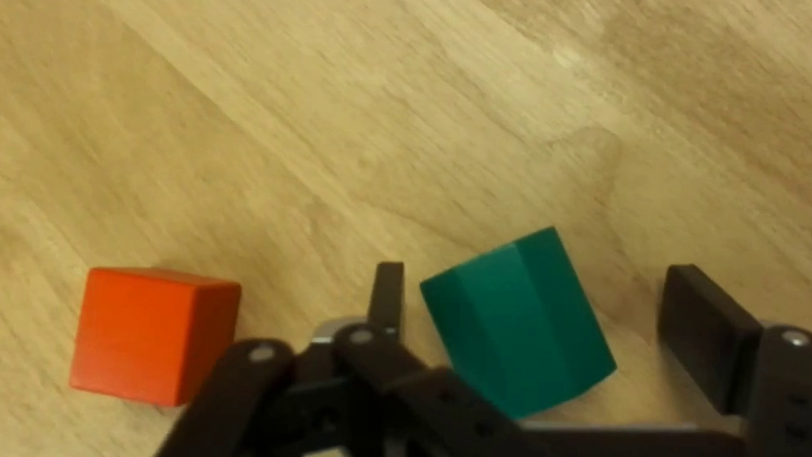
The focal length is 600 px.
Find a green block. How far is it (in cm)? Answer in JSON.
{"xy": [518, 325], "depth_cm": 13.7}
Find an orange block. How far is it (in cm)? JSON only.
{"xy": [151, 336], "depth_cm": 16.0}
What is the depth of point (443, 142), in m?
0.18
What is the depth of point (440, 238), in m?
0.18
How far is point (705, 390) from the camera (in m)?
0.14
